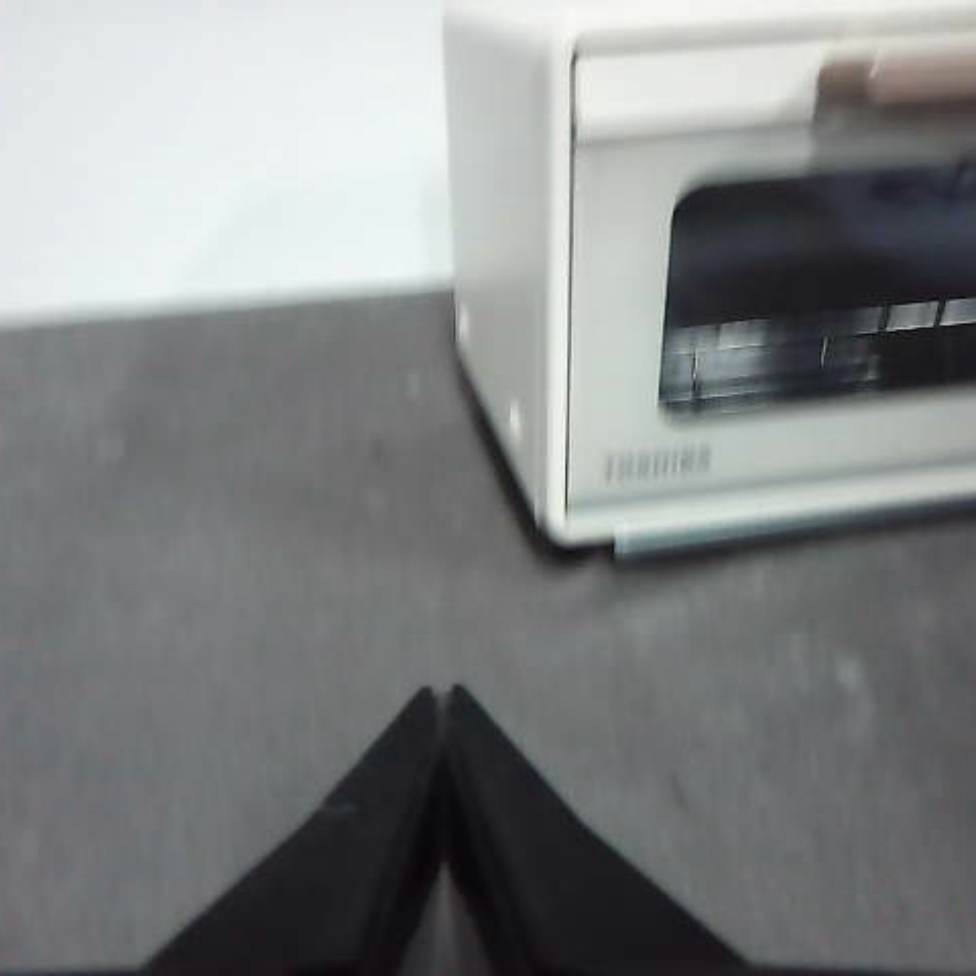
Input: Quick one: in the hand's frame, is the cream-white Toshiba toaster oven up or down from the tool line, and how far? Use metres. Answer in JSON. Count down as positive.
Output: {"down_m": -0.061}
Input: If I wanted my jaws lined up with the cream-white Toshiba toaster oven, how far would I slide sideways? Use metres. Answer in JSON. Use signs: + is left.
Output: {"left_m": -0.086}
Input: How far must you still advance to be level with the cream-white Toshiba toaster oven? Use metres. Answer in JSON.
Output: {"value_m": 0.200}
